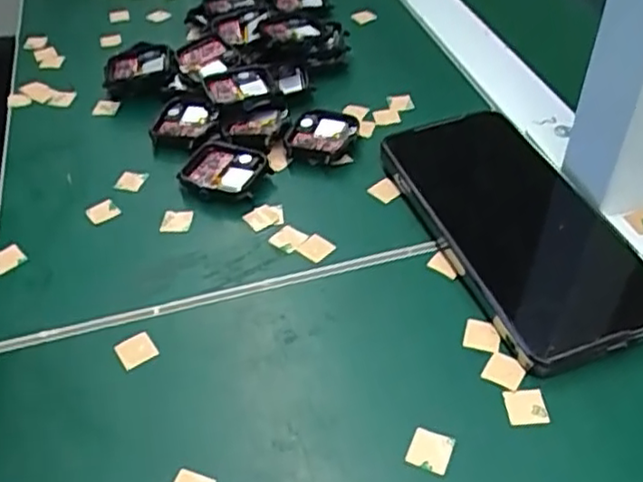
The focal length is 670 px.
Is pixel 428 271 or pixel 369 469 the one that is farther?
pixel 428 271

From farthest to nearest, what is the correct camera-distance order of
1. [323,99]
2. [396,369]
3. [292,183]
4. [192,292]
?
[323,99] → [292,183] → [192,292] → [396,369]

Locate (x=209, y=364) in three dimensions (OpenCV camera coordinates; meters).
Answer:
(-0.048, 0.053, 0.286)

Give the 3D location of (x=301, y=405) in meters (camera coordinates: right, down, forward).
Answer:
(-0.008, 0.066, 0.271)

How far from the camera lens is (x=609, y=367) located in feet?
0.92

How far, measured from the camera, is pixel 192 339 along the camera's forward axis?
301 millimetres

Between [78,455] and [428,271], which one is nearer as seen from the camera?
[78,455]

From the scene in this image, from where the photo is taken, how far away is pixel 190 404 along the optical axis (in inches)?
10.73

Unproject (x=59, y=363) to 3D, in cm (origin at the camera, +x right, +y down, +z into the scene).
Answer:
(-11.6, 5.4, 29.8)

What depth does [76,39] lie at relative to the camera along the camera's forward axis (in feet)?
1.67

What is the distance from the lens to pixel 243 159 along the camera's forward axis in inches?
14.80

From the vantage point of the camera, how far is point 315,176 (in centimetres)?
38.3

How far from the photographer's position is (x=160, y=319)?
0.31 m

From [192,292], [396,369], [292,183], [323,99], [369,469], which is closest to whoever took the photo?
[369,469]

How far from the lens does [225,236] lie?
0.35 metres

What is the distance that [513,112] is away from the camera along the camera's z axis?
41.5 cm

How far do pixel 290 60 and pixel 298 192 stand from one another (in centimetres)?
10.8

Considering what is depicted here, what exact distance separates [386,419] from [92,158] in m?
0.25

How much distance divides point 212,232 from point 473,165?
142mm

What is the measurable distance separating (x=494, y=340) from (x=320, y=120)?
0.576 feet

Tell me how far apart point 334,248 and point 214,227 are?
0.221 feet

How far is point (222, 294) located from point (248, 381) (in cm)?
5.6

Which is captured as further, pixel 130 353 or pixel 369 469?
pixel 130 353
